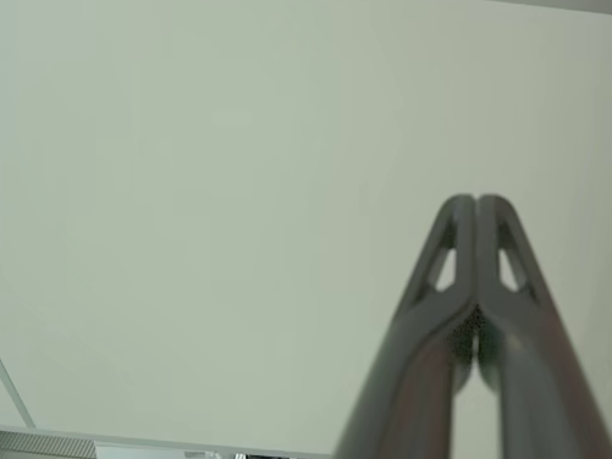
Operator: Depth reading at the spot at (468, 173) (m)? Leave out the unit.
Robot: 0.773
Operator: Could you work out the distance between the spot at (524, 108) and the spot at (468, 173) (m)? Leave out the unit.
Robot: 0.122
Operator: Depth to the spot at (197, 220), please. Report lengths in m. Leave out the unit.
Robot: 0.925
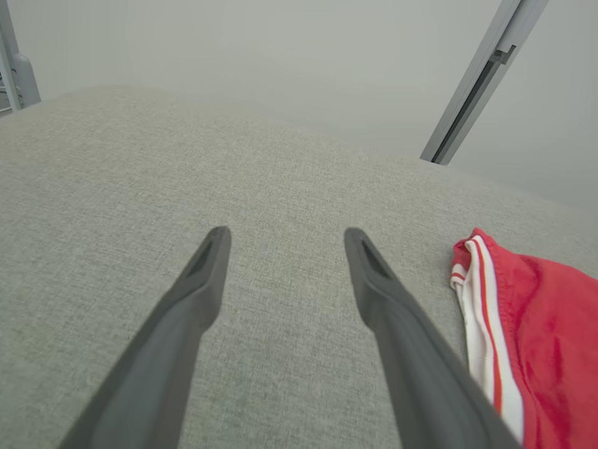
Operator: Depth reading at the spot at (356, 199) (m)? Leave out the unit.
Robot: 0.281
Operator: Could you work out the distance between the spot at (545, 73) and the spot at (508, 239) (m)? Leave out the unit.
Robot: 0.501
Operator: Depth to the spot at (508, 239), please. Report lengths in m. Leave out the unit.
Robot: 0.282
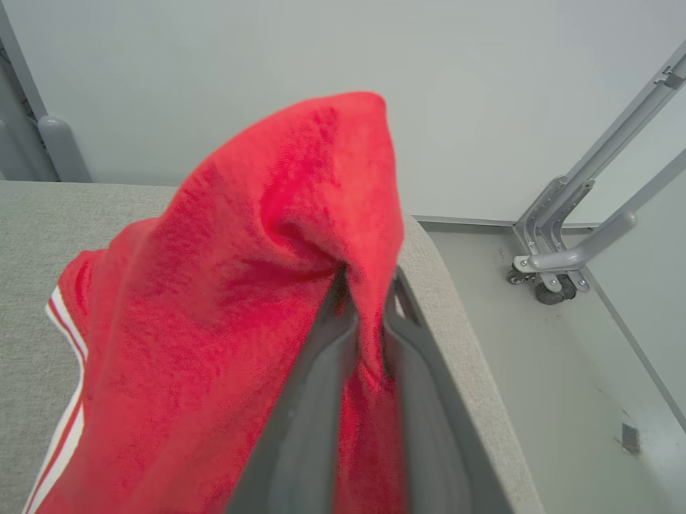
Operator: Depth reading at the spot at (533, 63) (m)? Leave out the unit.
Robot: 0.572
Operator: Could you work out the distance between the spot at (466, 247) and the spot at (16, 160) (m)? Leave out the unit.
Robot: 0.834
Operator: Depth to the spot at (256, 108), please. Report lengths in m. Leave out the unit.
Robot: 0.564
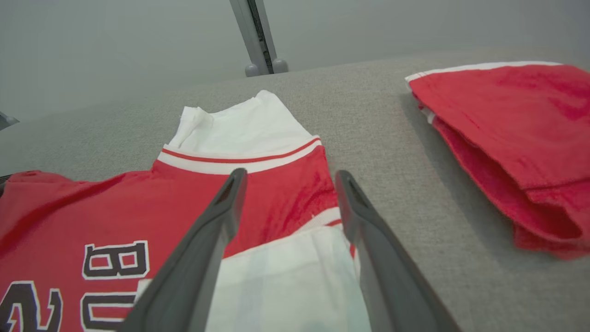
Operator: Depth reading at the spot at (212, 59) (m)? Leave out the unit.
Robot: 0.596
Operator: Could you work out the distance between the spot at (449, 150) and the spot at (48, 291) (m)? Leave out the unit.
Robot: 0.327
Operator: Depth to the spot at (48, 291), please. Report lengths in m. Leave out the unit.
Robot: 0.158
